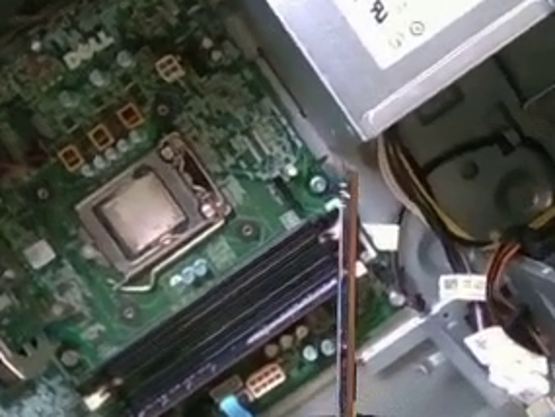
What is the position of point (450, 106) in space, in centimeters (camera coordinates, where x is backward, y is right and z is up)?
(-40.4, 9.1, 5.4)

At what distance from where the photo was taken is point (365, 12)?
0.25 m

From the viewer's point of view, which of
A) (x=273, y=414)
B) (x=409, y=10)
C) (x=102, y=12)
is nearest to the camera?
(x=409, y=10)

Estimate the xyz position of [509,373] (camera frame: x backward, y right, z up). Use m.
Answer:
(-0.284, 0.086, -0.061)

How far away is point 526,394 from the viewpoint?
0.27 meters

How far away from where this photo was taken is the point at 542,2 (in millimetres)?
251

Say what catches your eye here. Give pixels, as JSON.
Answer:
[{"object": "ram", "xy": [347, 310]}]

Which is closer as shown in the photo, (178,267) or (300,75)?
(300,75)

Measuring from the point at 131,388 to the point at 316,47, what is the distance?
223 mm

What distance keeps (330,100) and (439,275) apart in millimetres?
176

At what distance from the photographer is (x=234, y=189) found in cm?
39.7

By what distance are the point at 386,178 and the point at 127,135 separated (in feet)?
0.44

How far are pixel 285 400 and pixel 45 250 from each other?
0.490ft

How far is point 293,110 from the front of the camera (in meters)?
0.40

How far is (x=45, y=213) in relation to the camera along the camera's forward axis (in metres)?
0.40

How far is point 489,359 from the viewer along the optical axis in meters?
0.29

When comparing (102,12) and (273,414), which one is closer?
(102,12)

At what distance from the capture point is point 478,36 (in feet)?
0.83
